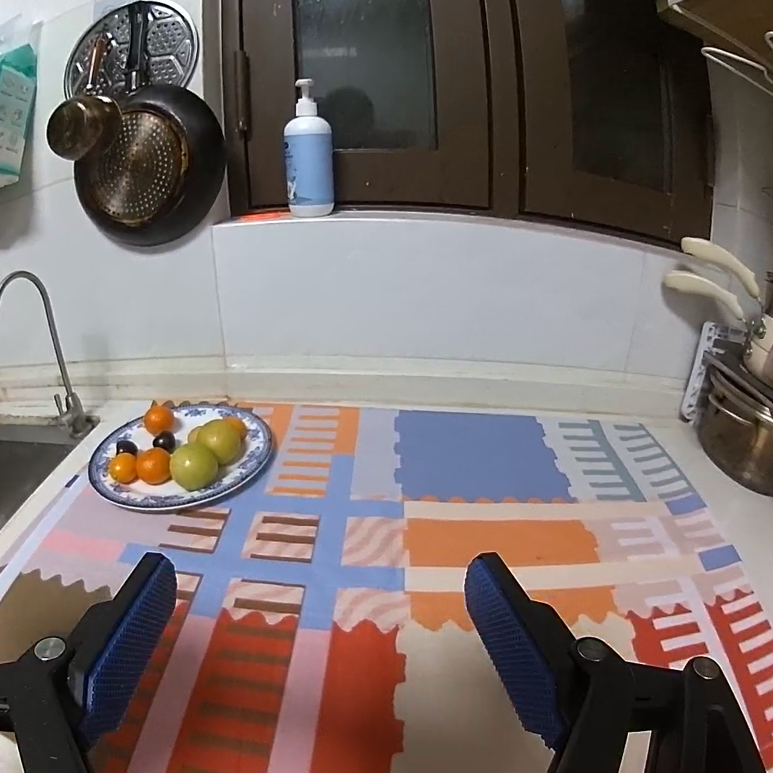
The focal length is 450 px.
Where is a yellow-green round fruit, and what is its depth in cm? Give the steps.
Location: (191, 463)
Opposite edges: (176, 449), (210, 483)
Apparent size = sqrt((210 - 176)^2 + (483 - 449)^2) = 48 px
Actual size ≈ 4.8 cm
Distance = focal length * actual size / apparent size = 450 * 4.8 / 48 = 45.0 cm
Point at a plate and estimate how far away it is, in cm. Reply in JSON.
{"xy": [139, 496], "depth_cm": 42.3}
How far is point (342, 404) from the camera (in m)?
0.596
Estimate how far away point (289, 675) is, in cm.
26.6
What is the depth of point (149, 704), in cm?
24.1
